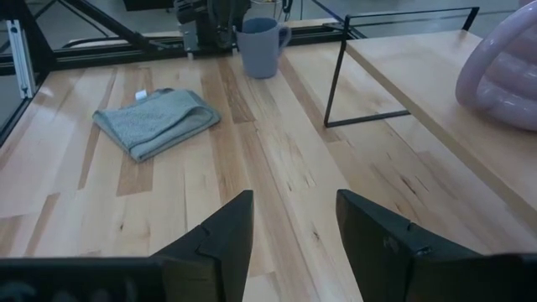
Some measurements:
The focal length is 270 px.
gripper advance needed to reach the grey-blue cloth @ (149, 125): 337 mm
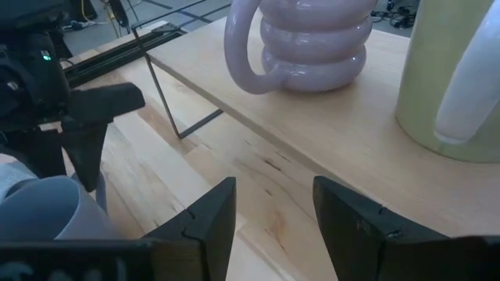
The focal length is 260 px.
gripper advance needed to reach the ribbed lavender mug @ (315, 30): 98 mm
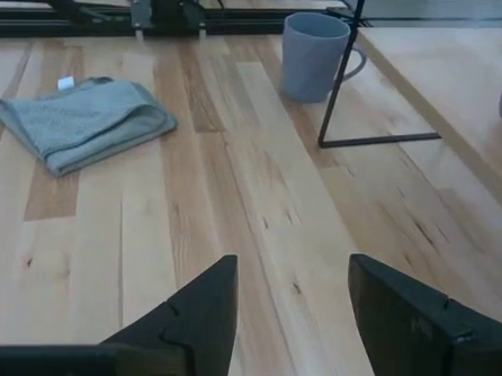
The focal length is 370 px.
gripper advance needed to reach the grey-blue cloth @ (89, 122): 342 mm
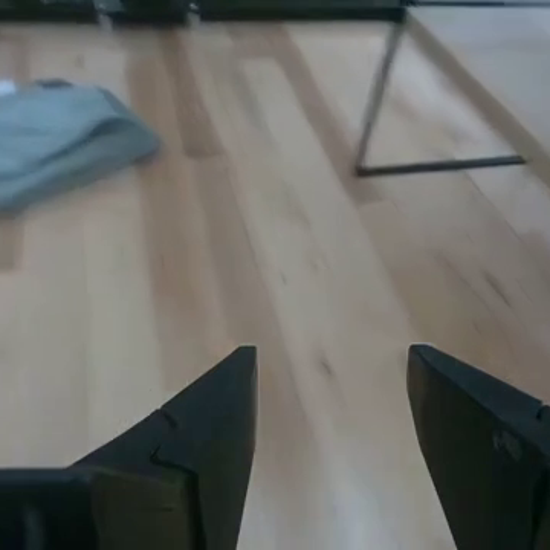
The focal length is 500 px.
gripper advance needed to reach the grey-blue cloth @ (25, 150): 324 mm
